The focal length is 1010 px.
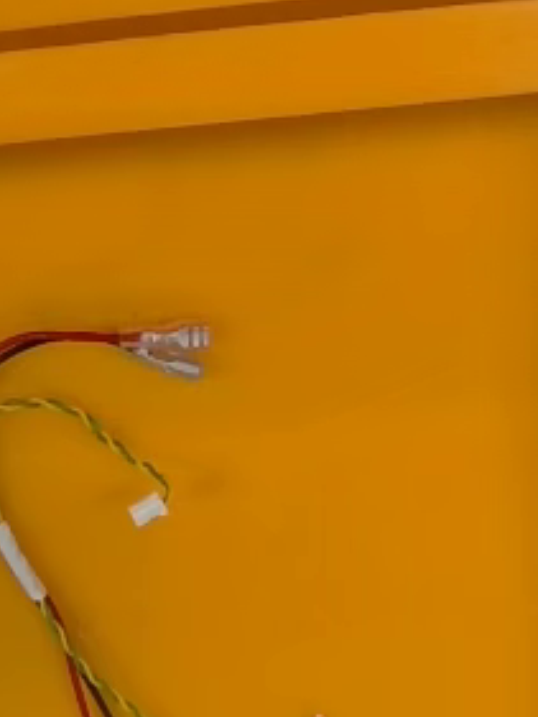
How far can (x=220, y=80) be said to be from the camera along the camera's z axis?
0.16 m

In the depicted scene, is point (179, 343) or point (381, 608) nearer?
point (179, 343)

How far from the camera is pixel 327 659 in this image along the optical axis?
0.28 metres

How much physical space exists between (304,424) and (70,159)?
87 mm

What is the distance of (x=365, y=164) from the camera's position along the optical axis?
0.23 meters

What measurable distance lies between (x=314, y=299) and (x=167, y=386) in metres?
0.04

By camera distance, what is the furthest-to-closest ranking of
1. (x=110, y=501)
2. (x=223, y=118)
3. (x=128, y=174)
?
(x=110, y=501) → (x=128, y=174) → (x=223, y=118)

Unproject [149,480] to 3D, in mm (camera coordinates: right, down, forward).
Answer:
(-31, 31, 261)

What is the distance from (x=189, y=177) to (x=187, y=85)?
0.07 metres

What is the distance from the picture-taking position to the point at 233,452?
25.8cm

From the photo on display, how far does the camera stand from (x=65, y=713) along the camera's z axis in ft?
0.94

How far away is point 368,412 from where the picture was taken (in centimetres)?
25.4

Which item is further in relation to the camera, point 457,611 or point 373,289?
point 457,611

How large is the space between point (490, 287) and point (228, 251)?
6.3 cm

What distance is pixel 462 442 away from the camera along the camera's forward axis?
0.843ft

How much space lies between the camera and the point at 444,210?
0.24m

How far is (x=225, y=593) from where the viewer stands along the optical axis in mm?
273

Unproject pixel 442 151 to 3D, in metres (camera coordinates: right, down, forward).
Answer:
(0.040, -0.048, 0.231)

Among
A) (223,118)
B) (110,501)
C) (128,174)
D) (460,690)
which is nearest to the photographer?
(223,118)

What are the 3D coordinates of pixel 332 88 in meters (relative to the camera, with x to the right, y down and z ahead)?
(0.010, -0.043, 0.158)

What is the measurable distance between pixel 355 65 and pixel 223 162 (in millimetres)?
79

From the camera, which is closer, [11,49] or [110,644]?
[11,49]
